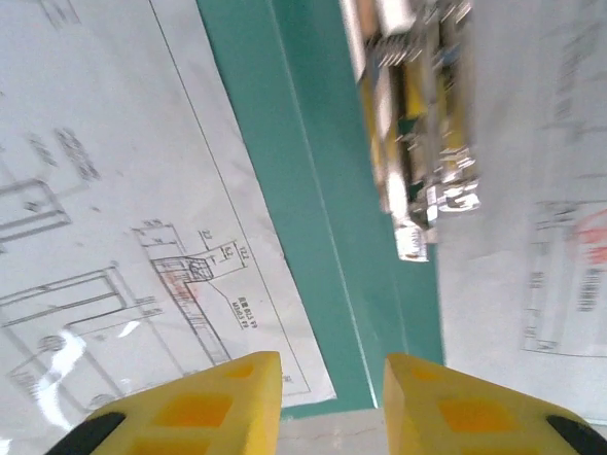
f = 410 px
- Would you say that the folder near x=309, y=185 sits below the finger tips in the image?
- no
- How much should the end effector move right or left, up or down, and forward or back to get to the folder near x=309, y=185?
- left 0.3 inches / up 0.9 inches / forward 2.3 inches
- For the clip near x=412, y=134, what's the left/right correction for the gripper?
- right 0.9 inches
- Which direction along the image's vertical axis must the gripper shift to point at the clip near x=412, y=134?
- up
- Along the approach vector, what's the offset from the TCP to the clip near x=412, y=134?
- approx. 1.8 inches
